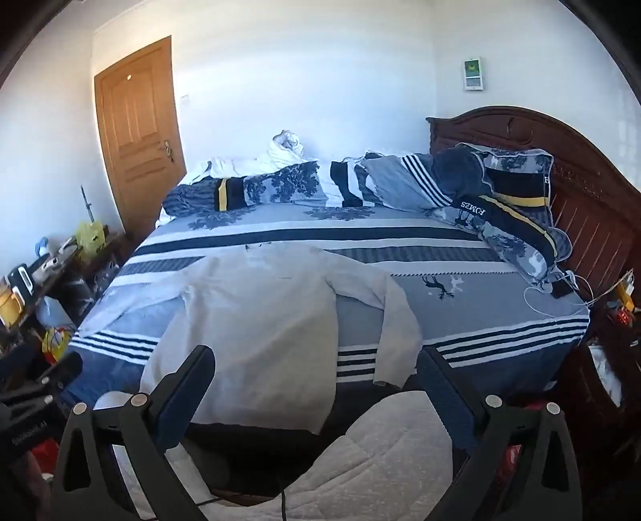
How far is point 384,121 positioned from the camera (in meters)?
1.824

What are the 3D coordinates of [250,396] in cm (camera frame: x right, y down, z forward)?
(-12.5, 22.4, 41.2)

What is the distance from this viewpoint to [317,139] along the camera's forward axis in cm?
190.0

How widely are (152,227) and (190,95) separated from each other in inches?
55.81

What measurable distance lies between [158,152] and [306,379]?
239.1cm

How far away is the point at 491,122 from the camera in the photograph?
106.1 cm

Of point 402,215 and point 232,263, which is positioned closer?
point 232,263

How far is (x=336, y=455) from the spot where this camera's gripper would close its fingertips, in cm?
26.6

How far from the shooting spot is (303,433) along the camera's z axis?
38.7 centimetres

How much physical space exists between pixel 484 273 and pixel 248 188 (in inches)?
44.28

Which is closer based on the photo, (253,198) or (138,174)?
(253,198)

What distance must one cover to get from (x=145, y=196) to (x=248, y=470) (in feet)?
8.482

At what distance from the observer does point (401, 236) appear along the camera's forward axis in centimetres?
87.4

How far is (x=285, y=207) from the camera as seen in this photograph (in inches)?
46.05

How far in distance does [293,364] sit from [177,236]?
0.893 m

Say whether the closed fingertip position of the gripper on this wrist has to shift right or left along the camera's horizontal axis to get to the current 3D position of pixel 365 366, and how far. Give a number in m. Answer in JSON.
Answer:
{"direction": "right", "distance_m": 0.095}

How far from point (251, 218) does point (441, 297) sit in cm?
85.6

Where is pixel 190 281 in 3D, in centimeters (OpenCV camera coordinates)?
(-38.2, 1.4, 67.7)

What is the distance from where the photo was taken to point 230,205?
1196 mm

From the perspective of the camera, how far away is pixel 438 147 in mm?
1829

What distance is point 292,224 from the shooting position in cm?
99.2

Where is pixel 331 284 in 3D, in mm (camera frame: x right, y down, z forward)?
(37, 21, 637)

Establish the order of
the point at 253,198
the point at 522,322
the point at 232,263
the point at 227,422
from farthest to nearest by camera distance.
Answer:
the point at 253,198, the point at 232,263, the point at 522,322, the point at 227,422

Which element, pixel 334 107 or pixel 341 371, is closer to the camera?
pixel 341 371

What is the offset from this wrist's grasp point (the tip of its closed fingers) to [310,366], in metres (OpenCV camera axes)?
(-0.013, 0.137, 0.329)

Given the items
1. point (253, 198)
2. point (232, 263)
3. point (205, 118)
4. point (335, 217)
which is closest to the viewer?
point (232, 263)

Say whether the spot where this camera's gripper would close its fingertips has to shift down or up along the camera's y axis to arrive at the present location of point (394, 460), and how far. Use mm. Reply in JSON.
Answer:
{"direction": "down", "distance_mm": 193}
